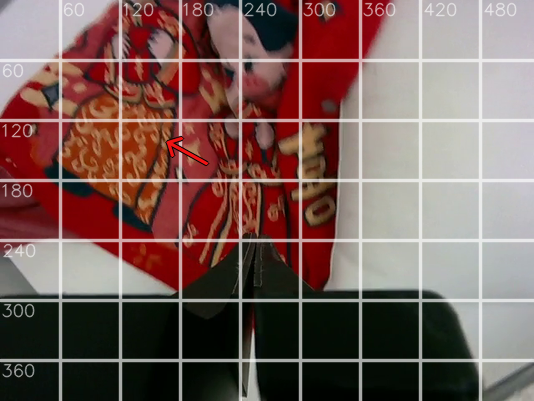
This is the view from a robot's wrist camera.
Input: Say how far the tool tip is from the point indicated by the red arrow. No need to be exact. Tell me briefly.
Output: 0.21 m in a straight line.
